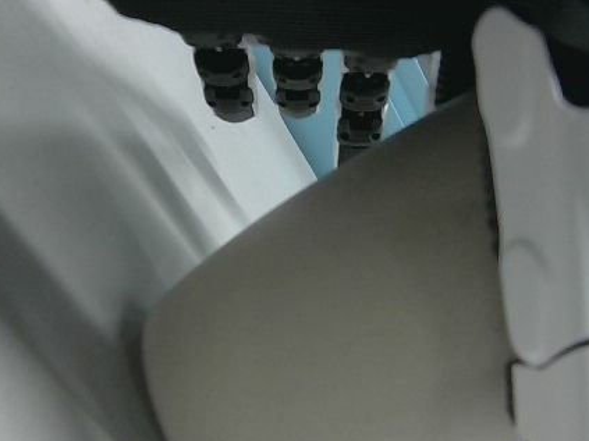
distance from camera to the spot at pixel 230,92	176 mm
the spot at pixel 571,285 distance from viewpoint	79 mm
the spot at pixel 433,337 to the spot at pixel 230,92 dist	98 mm
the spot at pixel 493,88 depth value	80 mm
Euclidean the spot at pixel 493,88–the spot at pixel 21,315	94 mm
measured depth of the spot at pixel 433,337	105 mm
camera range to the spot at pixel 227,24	88 mm
